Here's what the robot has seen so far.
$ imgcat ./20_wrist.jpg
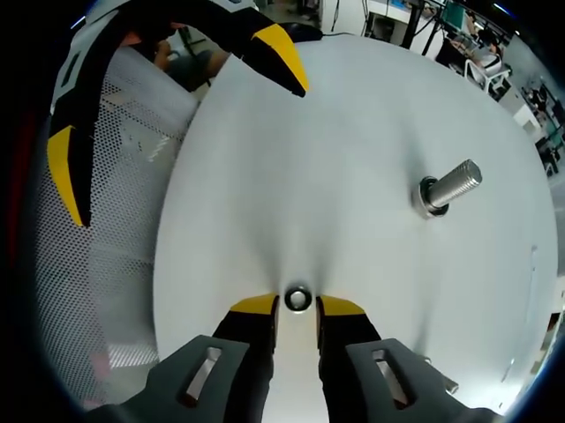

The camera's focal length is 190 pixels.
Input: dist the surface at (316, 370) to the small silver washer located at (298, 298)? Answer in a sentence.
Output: The Euclidean distance from the surface at (316, 370) to the small silver washer located at (298, 298) measures 63 millimetres.
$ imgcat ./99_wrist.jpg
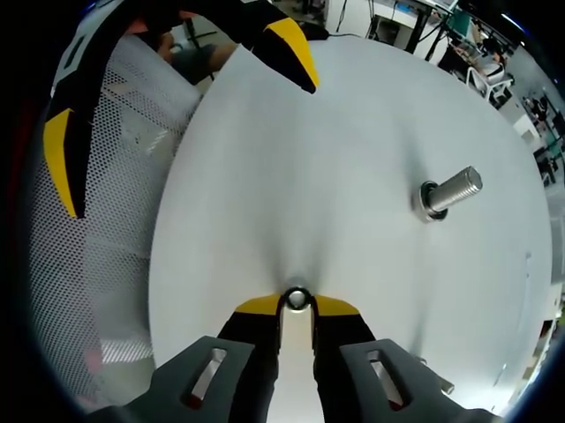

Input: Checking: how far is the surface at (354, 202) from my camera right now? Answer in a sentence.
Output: In this image, the depth of the surface at (354, 202) is roughly 138 millimetres.
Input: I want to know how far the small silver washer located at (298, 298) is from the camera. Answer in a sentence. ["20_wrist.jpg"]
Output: The distance from the camera to the small silver washer located at (298, 298) is 121 millimetres.
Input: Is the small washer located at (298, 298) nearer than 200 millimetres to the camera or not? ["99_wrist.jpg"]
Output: Yes.
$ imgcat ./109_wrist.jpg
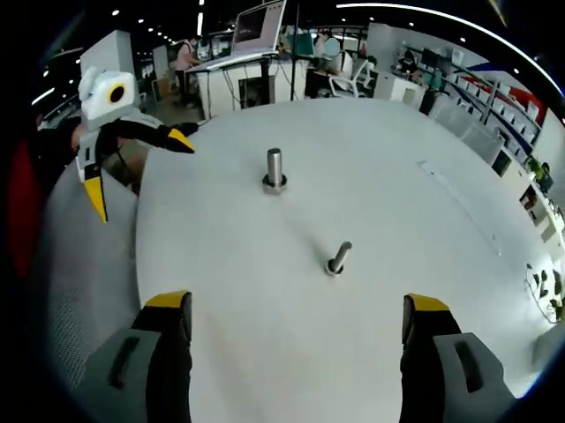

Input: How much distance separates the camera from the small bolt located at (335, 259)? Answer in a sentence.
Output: Relative to the camera, the small bolt located at (335, 259) sits at a depth of 179 millimetres.
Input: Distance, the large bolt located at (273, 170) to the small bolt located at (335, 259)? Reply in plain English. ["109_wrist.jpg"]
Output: Straight-line distance, the large bolt located at (273, 170) to the small bolt located at (335, 259): 140 millimetres.
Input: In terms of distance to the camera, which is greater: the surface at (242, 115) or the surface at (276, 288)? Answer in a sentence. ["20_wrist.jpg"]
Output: Depth comparison of the surface at (242, 115) and the surface at (276, 288): the farther is the surface at (242, 115).
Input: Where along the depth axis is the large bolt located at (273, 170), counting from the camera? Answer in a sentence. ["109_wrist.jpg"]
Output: Relative to the camera, the large bolt located at (273, 170) sits at a depth of 245 millimetres.
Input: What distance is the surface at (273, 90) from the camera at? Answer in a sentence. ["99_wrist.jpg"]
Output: The distance between the lens and the surface at (273, 90) is 172 millimetres.
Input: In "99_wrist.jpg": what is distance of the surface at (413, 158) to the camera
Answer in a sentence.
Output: The z-distance from the camera to the surface at (413, 158) is 150 millimetres.
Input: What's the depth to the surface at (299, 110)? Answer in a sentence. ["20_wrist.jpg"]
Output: The surface at (299, 110) sits 166 millimetres from the camera.
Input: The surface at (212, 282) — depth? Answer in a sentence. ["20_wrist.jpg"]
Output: The surface at (212, 282) sits 127 millimetres from the camera.
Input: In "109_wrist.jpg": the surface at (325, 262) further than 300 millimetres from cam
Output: No.
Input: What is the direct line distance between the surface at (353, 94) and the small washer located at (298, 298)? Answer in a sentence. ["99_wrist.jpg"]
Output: The real-world distance between the surface at (353, 94) and the small washer located at (298, 298) is approximately 211 millimetres.
